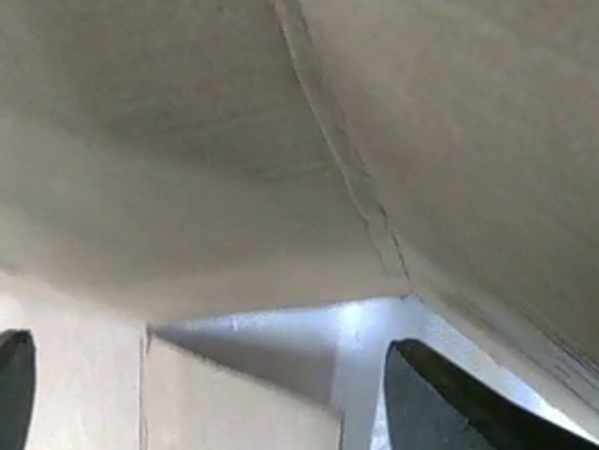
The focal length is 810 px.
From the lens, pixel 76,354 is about 212 mm away.
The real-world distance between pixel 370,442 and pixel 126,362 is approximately 66 mm.
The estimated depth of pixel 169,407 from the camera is 205 mm.
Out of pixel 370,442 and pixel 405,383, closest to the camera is pixel 405,383.
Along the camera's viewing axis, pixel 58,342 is 213 mm out.
